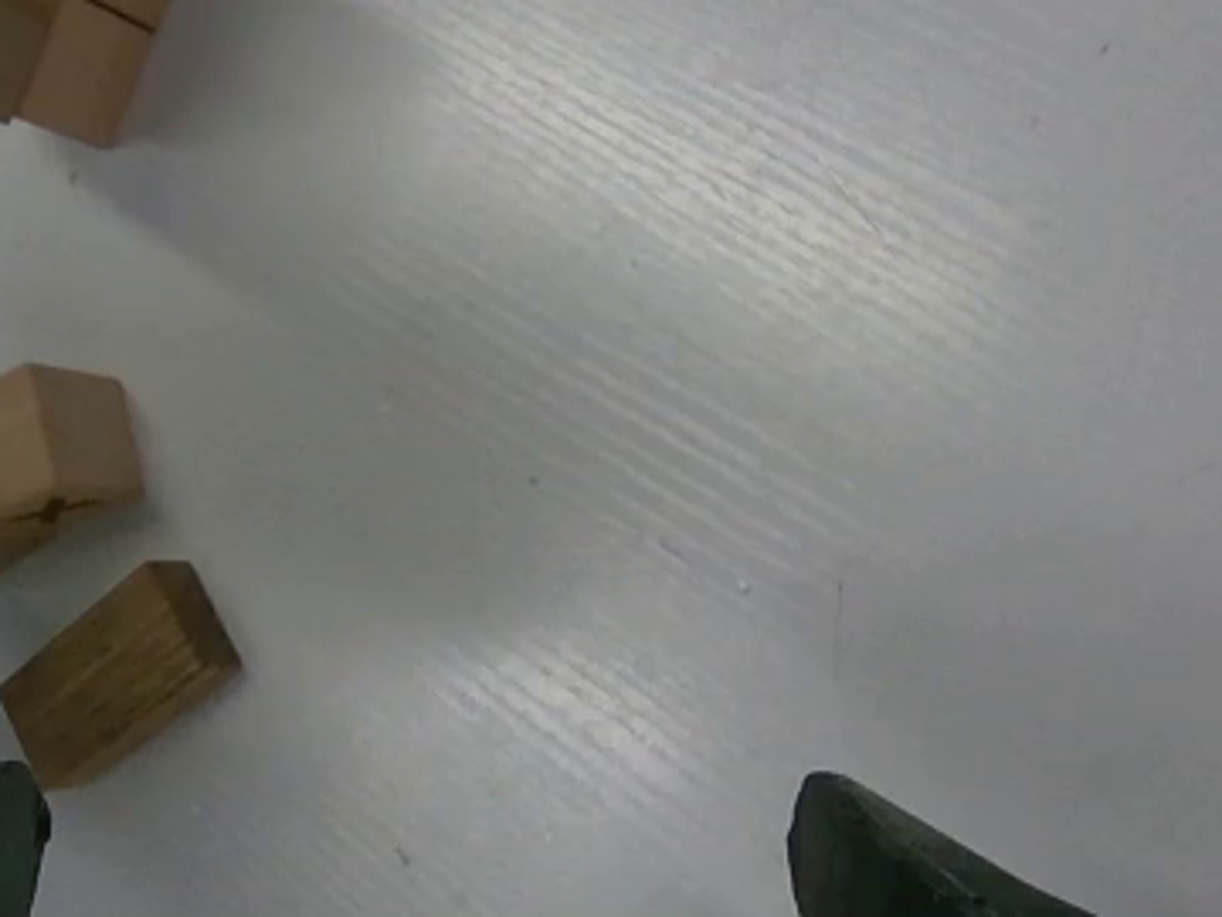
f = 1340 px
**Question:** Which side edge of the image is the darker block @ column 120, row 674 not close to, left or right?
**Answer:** right

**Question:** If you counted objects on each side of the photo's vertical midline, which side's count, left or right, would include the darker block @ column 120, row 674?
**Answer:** left

